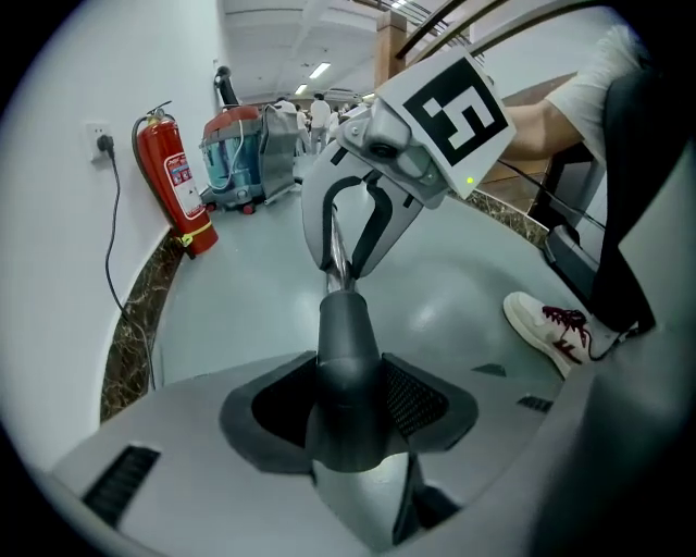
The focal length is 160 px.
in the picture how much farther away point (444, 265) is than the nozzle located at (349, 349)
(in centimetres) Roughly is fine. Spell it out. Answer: Thirty-one centimetres
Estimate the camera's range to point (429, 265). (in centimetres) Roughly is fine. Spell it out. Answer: Forty centimetres
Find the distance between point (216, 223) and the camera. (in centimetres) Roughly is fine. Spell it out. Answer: Fifty-nine centimetres
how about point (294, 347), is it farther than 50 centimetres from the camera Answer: No
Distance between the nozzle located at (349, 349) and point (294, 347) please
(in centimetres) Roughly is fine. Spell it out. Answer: Twenty centimetres
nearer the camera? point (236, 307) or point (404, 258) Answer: Point (236, 307)
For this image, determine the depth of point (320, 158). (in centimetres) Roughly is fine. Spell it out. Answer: Eleven centimetres
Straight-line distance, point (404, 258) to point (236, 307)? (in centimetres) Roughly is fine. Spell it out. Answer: Forty-one centimetres
